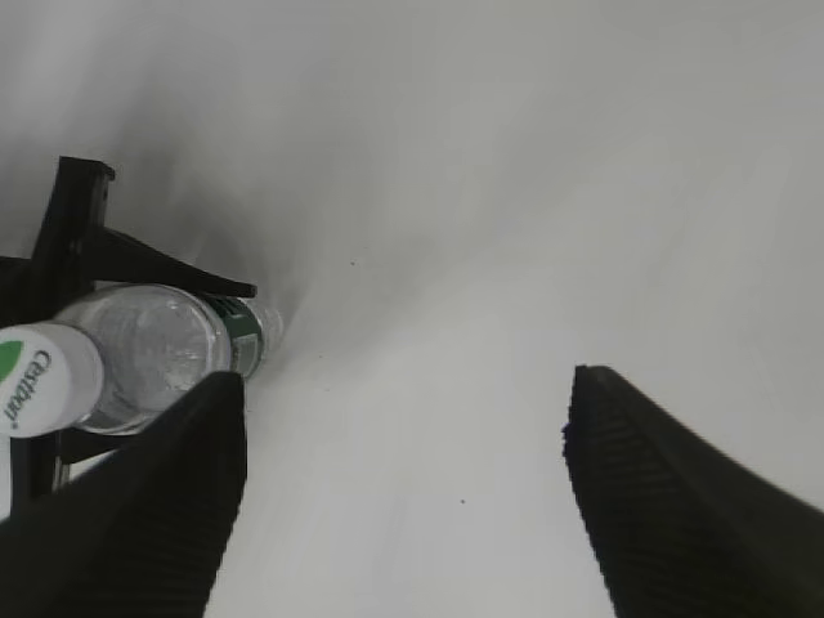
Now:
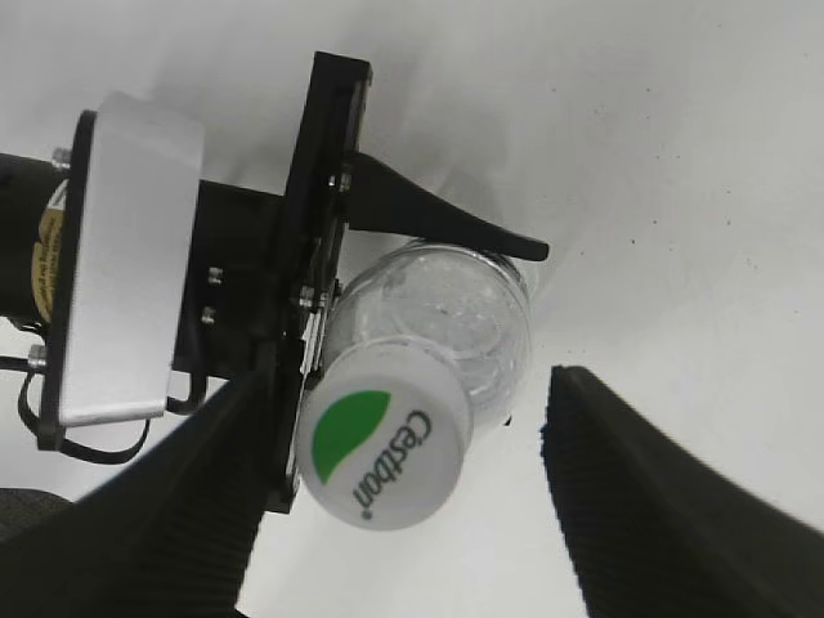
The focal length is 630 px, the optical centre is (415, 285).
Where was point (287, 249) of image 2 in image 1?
[34, 297]
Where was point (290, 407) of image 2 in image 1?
hidden
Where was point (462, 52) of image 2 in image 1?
[204, 151]
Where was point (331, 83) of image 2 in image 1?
[72, 177]
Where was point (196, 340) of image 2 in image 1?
out of view
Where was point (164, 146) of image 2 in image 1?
out of view
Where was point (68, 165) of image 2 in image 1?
out of view
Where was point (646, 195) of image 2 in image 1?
[352, 242]
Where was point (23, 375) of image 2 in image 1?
out of view
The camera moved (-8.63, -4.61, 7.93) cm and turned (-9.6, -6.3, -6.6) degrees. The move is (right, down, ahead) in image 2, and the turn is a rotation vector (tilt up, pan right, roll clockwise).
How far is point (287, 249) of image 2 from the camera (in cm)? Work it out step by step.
Same point in image 1: (34, 297)
Lens distortion: small
Corrected for the turn = (34, 297) rotated by (9.6, 6.3, 6.6) degrees = (125, 155)
Parallax in x = 125 − 287 = -162 px
Pixels from centre = 125 − 415 = -290 px
Depth = (focal length × move right − pixels from centre × move ahead) / parallax = (630 × (-8.63) − (-290) × 7.93) / (-162) = (-5436.9 − (-2299.7)) / (-162) = -3137.2 / (-162) = 19.4 cm
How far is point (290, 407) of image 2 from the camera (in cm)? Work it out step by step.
Same point in image 1: hidden, so can't triangulate
Estimated depth ≈ 22.7 cm
